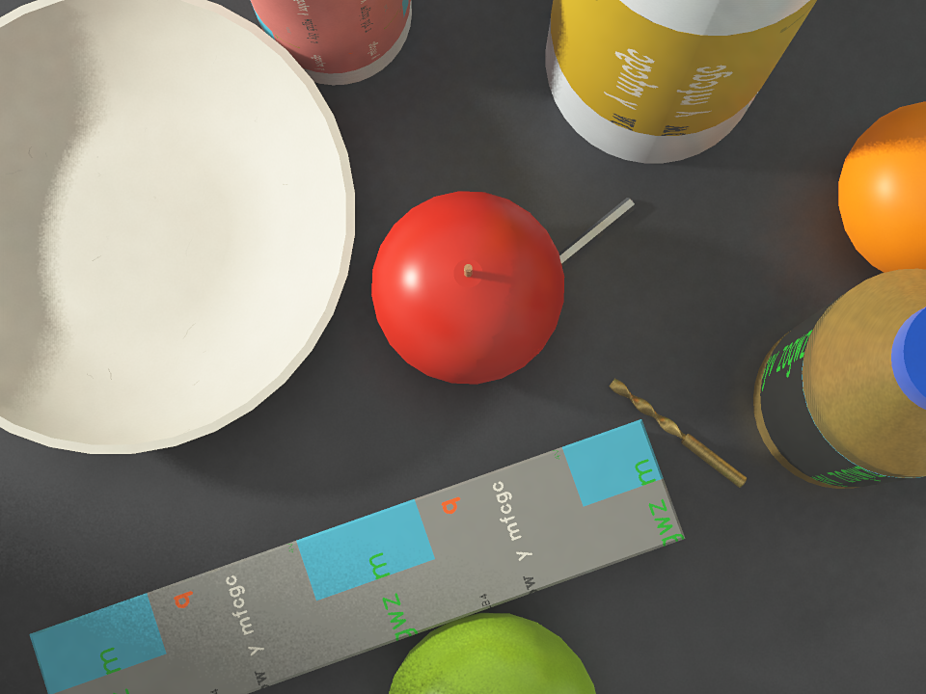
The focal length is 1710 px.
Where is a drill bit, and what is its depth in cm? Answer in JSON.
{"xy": [685, 439], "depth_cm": 58.6}
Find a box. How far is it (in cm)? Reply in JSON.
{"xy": [374, 576], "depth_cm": 54.0}
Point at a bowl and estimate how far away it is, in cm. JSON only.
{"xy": [159, 221], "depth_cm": 59.5}
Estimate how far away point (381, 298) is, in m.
0.552
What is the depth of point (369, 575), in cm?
54.0
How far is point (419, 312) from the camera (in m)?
0.541
